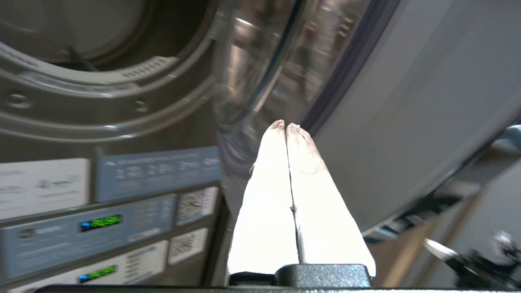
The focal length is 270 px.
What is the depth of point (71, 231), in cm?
47.1
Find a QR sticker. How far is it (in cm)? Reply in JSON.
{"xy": [187, 244], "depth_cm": 71.1}
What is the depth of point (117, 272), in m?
0.579
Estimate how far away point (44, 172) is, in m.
0.406
